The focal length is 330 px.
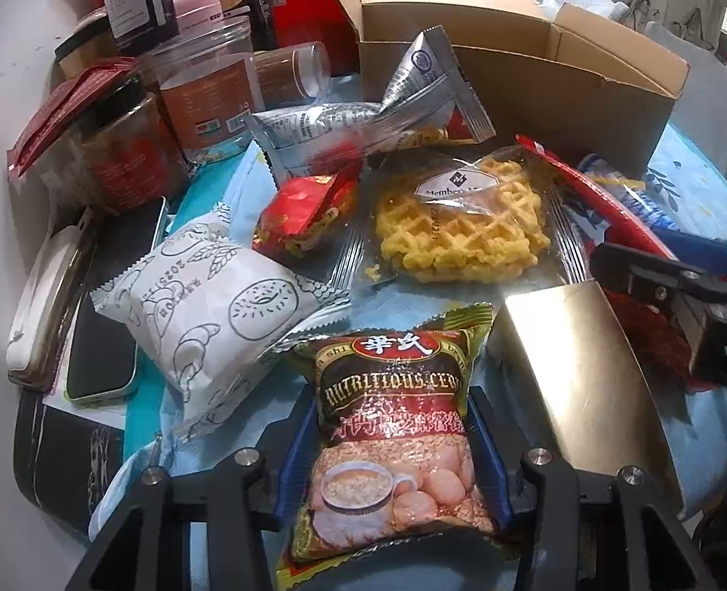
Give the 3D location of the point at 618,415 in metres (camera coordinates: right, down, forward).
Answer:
(0.081, 0.038, 0.078)

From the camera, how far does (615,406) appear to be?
0.262 feet

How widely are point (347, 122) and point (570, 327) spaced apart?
0.12m

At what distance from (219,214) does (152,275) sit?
0.05 m

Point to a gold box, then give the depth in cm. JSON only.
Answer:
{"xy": [579, 373], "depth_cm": 8.8}

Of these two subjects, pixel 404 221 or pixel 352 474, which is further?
pixel 404 221

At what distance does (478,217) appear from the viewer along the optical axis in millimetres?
139

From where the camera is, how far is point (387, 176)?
158 millimetres

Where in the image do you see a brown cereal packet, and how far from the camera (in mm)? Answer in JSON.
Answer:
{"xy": [390, 427], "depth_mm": 83}

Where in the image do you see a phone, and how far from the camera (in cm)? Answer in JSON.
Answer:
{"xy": [103, 350], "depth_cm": 14.4}

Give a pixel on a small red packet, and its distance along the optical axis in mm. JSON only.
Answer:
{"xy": [303, 209], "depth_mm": 128}

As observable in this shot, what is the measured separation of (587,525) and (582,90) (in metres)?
0.21

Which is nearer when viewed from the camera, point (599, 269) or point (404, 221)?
point (599, 269)

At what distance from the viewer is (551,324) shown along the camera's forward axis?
99mm

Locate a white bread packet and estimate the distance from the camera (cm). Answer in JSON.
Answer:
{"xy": [211, 307], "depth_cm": 11.0}

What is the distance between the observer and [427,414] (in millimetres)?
86

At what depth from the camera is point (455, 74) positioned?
5.24 inches

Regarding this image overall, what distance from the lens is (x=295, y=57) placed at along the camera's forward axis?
0.779 feet

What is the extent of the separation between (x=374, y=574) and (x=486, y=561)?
0.04 metres

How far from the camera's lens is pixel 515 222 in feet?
0.44

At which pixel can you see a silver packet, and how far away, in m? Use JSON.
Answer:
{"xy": [369, 112], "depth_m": 0.133}

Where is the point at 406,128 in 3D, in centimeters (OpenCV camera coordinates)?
(1.8, -7.6, 13.7)

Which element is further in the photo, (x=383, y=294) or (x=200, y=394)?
(x=383, y=294)
